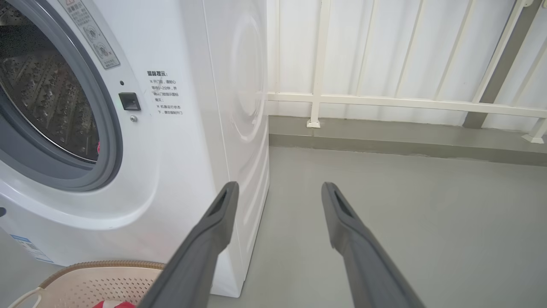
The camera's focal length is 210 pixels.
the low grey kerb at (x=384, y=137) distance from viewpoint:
108.8 cm
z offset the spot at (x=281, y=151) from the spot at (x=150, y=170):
80.3 cm
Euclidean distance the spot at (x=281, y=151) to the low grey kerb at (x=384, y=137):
54.3 cm
